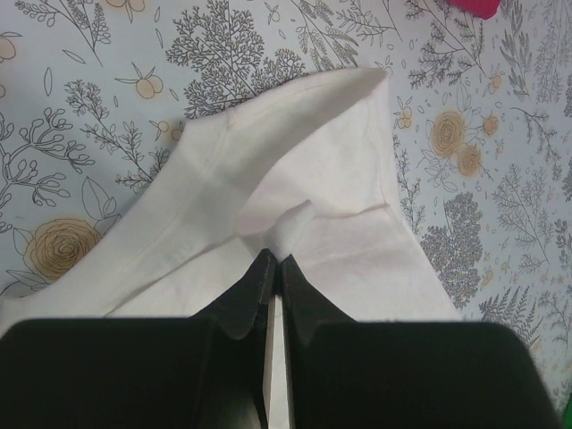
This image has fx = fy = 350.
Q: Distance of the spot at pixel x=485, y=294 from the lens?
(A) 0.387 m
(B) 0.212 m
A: A
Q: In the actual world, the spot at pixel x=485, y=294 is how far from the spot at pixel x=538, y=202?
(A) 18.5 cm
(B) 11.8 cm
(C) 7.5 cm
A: B
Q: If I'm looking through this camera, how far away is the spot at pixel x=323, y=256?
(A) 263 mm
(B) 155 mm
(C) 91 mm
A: A
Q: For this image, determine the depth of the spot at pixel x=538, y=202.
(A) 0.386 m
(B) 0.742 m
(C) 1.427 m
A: A
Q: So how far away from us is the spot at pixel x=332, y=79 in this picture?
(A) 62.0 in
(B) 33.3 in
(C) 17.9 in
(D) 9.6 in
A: D
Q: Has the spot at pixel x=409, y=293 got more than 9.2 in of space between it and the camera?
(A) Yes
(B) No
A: A
